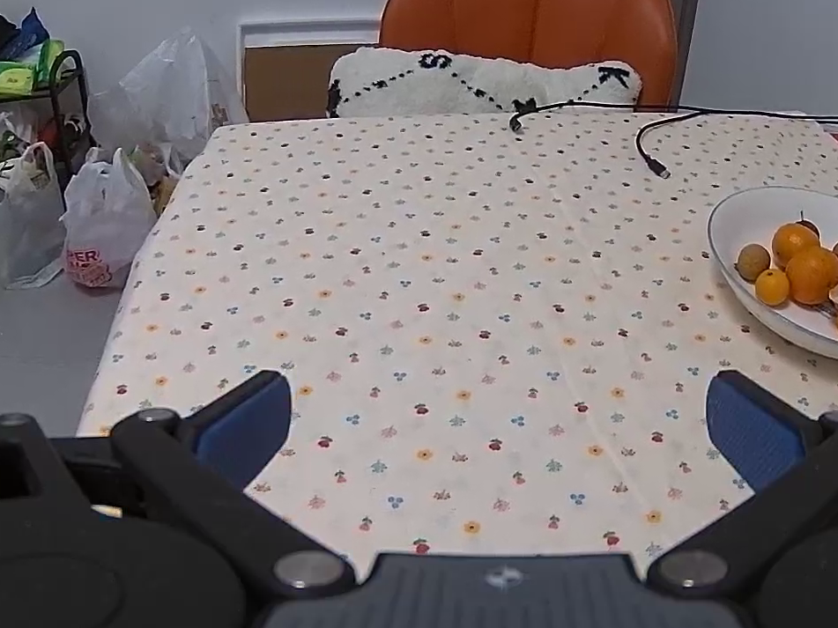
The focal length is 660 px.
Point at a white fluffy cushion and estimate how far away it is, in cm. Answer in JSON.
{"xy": [374, 80], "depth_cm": 94.5}
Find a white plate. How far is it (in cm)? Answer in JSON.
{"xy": [745, 216], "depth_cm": 48.9}
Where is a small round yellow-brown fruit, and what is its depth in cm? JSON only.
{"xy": [755, 259], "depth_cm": 44.4}
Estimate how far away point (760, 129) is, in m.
0.72
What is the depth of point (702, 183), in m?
0.59
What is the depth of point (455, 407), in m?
0.34
